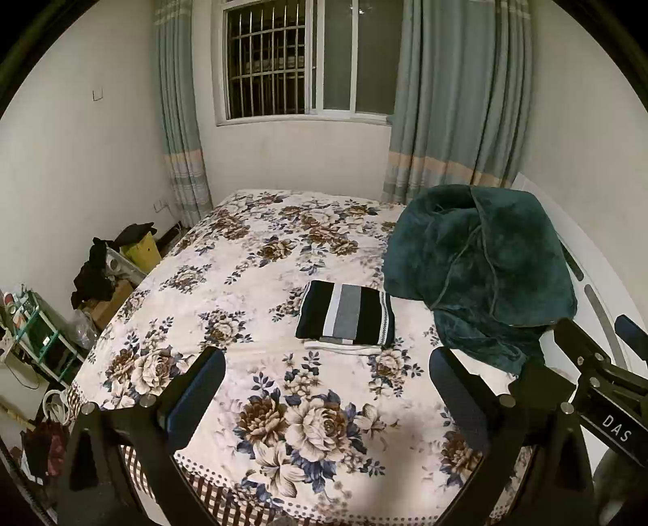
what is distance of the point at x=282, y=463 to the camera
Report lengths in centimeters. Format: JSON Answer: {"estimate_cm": 48.3}
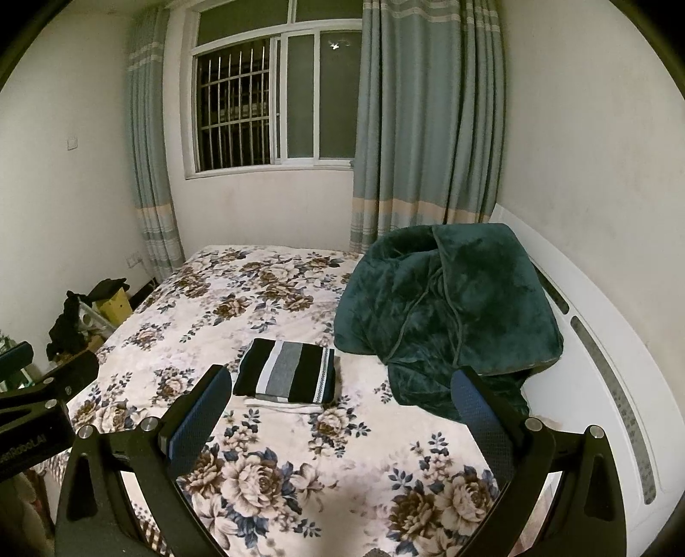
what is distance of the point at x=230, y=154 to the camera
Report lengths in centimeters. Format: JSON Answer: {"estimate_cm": 173.7}
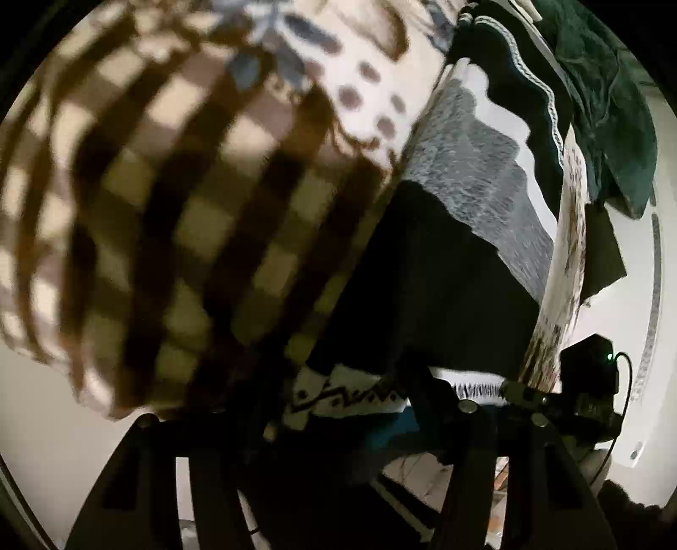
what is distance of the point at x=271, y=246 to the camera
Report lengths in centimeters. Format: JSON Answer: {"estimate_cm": 10.1}
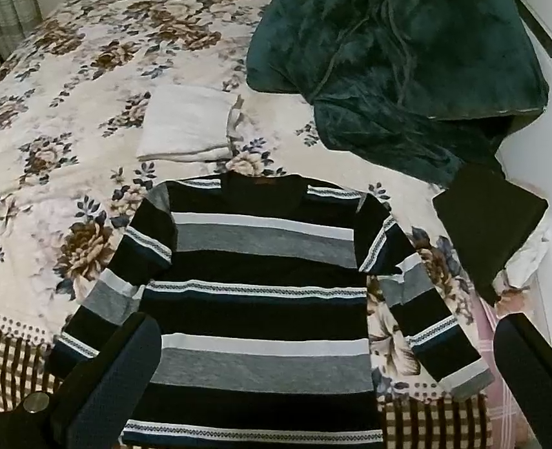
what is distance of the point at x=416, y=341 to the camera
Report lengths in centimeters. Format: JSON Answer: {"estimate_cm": 69.3}
